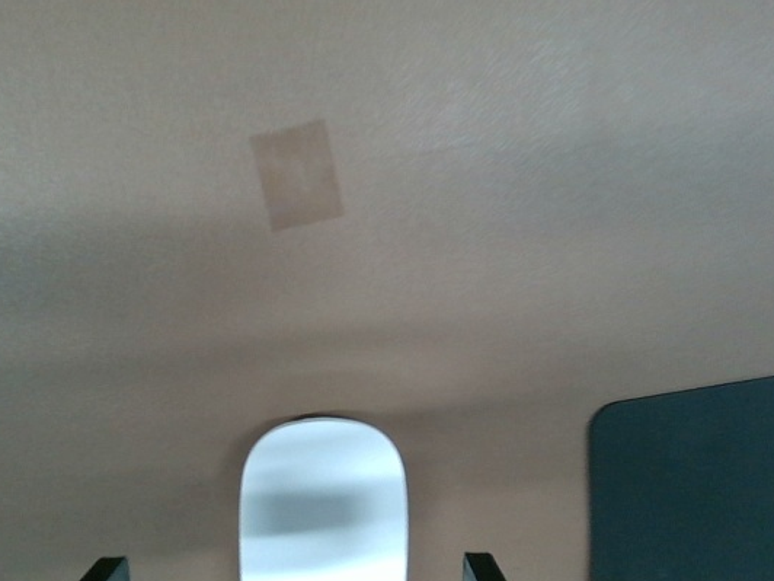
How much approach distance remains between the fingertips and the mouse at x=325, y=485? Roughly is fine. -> Around 3 centimetres to go.
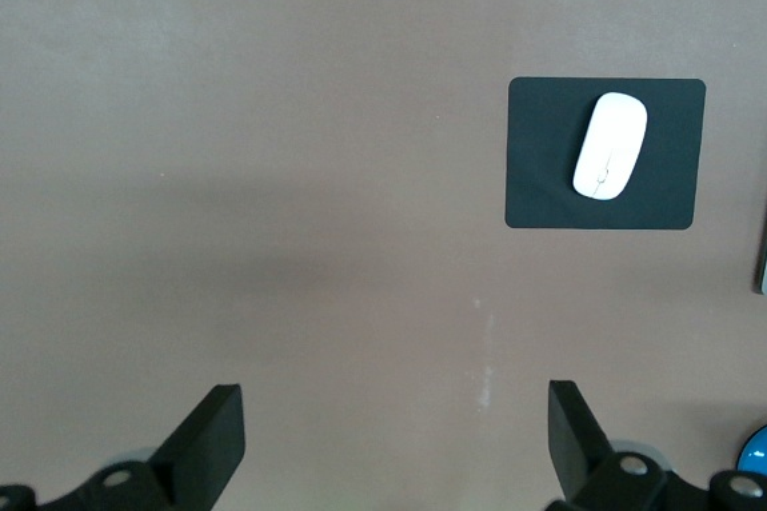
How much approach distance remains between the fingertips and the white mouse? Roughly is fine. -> Around 37 centimetres to go.
